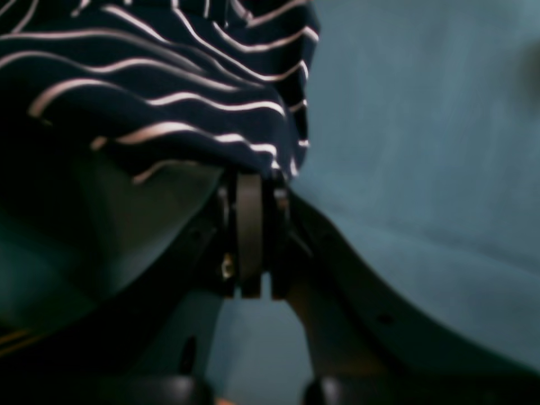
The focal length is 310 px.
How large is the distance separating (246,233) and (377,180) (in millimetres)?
184

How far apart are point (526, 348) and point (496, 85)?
205 millimetres

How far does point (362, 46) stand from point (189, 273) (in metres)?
0.265

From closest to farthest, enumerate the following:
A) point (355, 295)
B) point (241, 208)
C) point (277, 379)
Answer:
point (355, 295)
point (241, 208)
point (277, 379)

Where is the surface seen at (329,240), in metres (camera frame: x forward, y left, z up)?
(0.079, -0.015, -0.010)

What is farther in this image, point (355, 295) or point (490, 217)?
point (490, 217)

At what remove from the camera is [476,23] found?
263mm

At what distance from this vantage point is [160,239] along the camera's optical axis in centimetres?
23.4

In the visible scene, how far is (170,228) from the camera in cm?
23.3

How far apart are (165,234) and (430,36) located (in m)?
0.272

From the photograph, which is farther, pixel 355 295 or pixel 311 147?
pixel 311 147

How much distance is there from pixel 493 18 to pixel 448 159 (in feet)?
0.427

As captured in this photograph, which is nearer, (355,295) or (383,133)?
(355,295)

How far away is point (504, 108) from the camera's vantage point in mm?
254

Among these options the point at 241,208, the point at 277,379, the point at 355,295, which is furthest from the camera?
the point at 277,379

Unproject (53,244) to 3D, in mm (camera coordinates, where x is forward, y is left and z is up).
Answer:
(245, 177, -35)

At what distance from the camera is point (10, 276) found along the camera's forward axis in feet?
0.844

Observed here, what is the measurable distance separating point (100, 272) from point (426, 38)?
328 millimetres

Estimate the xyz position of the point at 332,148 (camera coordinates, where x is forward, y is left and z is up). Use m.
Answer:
(0.256, -0.051, 0.044)

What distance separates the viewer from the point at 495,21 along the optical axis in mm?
263

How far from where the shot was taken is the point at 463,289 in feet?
0.778

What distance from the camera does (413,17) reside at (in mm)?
266

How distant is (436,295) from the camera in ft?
0.778
